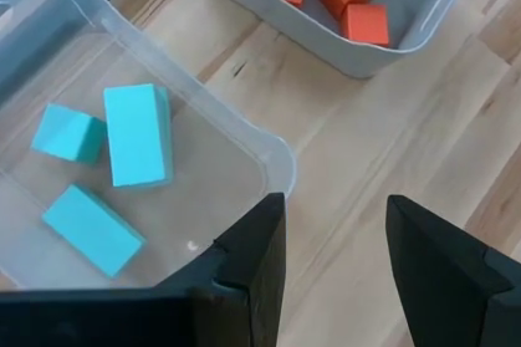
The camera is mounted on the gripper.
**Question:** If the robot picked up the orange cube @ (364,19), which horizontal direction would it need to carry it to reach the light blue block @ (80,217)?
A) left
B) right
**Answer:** A

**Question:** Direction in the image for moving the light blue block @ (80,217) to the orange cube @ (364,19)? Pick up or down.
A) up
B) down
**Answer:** A

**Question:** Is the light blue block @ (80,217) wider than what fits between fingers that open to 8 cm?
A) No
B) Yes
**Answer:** A

